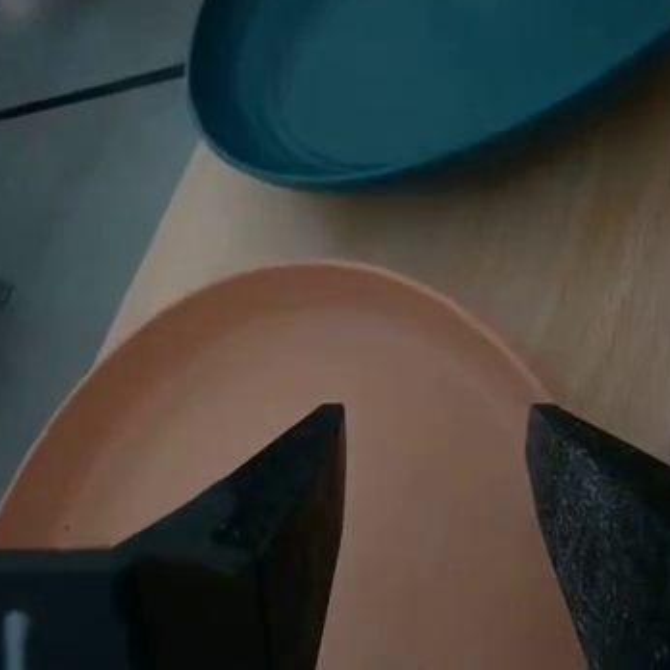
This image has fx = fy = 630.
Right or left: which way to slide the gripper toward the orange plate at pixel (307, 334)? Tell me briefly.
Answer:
Left, I think.
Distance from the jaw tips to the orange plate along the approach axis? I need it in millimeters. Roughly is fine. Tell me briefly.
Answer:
Looks like 83 millimetres.
